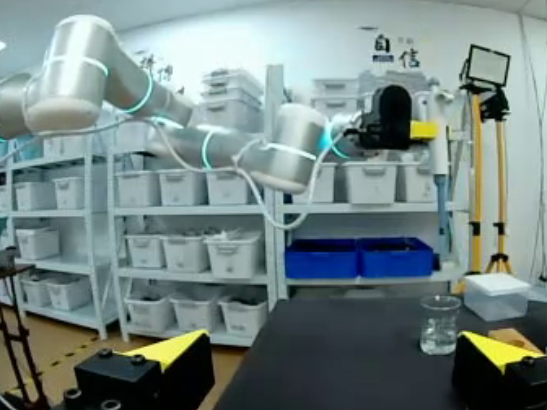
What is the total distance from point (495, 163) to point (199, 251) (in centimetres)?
218.2

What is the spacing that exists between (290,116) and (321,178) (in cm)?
135.4

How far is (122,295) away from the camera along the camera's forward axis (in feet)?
7.58

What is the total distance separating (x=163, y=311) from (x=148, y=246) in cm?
44.6

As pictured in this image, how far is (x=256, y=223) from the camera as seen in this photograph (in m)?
2.44

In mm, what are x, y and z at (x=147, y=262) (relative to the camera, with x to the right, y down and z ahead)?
(-893, 389, 2271)

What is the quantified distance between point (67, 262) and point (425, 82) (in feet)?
10.36

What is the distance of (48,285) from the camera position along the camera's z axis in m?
2.47

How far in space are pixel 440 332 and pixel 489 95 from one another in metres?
1.96

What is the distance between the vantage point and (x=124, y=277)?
2409mm

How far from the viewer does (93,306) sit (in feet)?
8.56

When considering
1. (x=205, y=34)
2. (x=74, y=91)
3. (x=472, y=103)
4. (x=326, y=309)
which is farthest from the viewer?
(x=205, y=34)

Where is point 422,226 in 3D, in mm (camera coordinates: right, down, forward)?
(1071, 157, 2317)

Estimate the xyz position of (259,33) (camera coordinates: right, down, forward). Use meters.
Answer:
(-0.159, -1.384, 2.546)

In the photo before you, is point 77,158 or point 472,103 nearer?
point 472,103

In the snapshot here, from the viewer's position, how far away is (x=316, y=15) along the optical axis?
2.45 m

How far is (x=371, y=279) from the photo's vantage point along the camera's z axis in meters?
1.83

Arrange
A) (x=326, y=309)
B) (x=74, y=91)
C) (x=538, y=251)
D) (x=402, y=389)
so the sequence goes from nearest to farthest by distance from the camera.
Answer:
(x=402, y=389) < (x=74, y=91) < (x=326, y=309) < (x=538, y=251)

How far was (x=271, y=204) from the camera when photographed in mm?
1991

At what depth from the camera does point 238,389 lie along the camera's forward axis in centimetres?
40.7

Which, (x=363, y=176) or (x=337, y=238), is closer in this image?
(x=363, y=176)

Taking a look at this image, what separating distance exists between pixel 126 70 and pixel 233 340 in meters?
1.88

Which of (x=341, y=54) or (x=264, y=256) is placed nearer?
(x=264, y=256)
